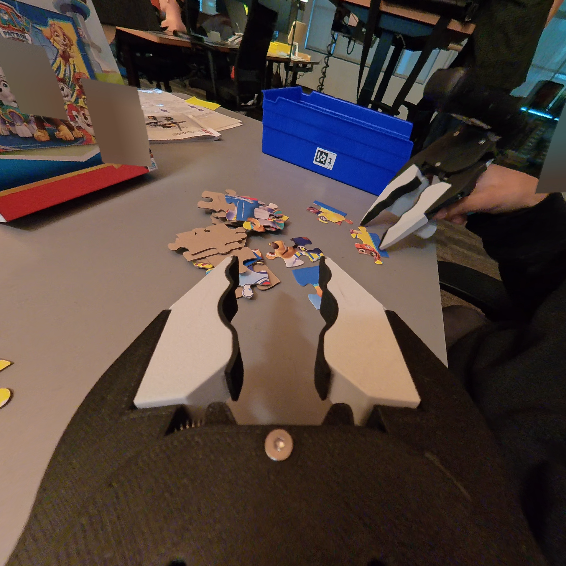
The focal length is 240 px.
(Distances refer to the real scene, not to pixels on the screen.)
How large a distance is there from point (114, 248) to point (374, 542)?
0.911 feet

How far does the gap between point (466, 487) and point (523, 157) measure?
543.8cm

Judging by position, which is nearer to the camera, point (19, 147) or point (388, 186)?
point (19, 147)

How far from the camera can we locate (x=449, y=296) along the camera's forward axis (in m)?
0.46

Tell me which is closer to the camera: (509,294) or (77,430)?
(77,430)

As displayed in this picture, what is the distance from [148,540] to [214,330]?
0.05 metres

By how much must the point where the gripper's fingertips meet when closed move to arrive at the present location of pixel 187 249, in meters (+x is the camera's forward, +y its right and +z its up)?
(0.091, -0.098, 0.020)

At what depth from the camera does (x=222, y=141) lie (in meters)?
0.50

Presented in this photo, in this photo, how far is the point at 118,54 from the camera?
6.817 feet

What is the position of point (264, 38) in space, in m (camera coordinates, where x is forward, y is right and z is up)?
(1.945, -0.153, 2.005)

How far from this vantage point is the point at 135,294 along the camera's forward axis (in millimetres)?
204

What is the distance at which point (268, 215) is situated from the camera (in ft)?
1.00

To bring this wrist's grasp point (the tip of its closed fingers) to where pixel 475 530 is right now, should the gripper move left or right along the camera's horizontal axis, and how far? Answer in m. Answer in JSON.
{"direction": "right", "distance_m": 0.032}

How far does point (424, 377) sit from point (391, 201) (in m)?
0.33

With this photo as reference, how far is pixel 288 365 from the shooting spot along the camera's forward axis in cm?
18.9

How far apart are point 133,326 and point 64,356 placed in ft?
0.14

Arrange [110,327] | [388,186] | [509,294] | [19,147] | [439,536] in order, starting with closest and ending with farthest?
[439,536], [110,327], [19,147], [388,186], [509,294]

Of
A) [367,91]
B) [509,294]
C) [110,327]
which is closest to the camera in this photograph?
[110,327]

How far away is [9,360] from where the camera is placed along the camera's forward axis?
151 mm

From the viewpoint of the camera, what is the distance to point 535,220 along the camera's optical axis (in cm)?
29.8

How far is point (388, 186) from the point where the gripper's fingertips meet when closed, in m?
0.27

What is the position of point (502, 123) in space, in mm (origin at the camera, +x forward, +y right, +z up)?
(248, 230, 167)

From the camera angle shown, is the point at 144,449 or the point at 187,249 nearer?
the point at 144,449

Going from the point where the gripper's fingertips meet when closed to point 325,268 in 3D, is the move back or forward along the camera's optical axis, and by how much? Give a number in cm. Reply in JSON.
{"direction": "back", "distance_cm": 2.8}

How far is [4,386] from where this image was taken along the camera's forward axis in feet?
0.47

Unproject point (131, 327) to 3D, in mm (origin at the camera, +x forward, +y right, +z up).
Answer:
(184, -117, -34)

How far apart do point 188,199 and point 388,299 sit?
11.25 inches
